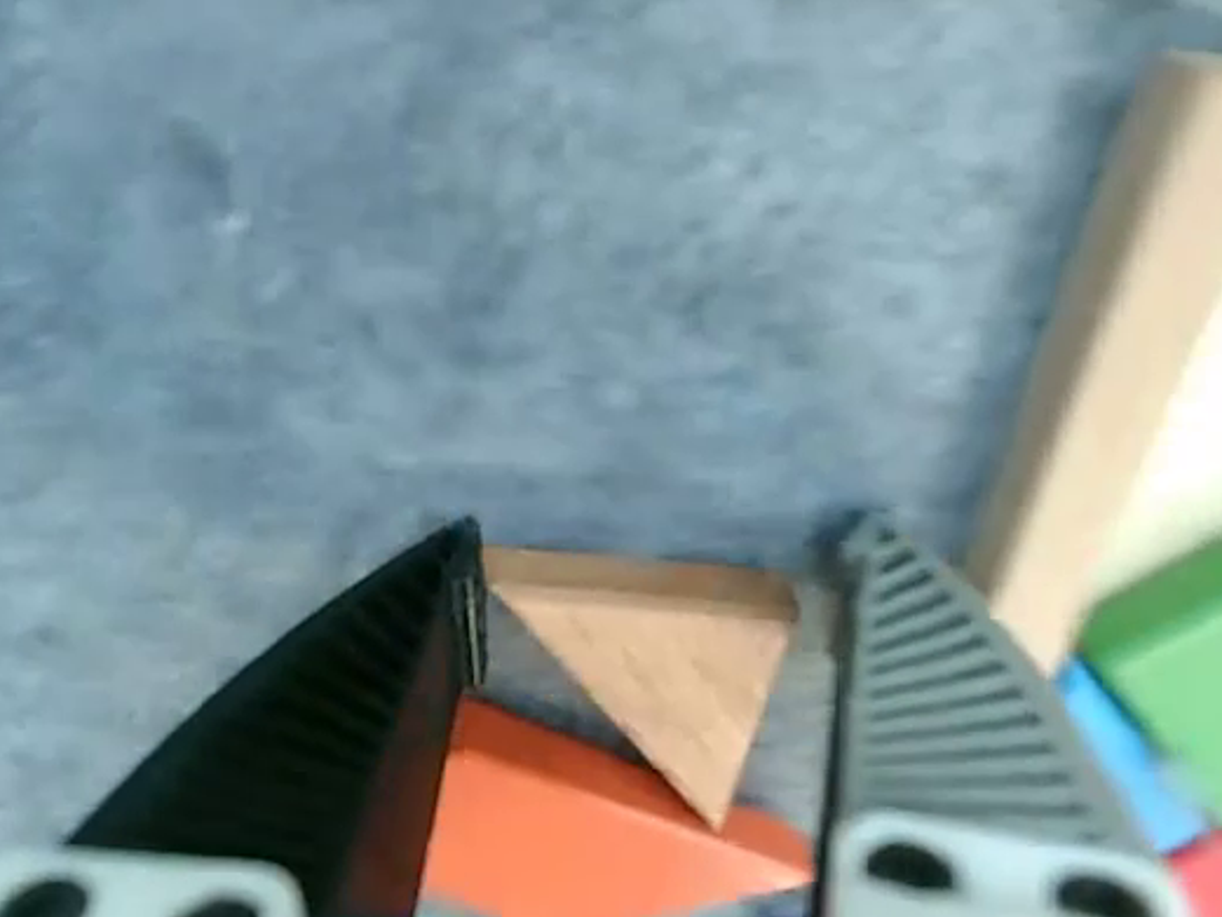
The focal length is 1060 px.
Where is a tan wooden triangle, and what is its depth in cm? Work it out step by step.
Pixel: (657, 662)
Edges: (592, 699), (737, 565)
Size in the image = √((737 − 592)² + (699 − 565)²) = 197 px
Physical size ≈ 2.2 cm
Distance = focal length × physical size / size in the image = 1060 × 2.2 / 197 = 11.8 cm
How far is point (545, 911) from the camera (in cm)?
13.5
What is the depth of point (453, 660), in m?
0.118
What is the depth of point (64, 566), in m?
0.118
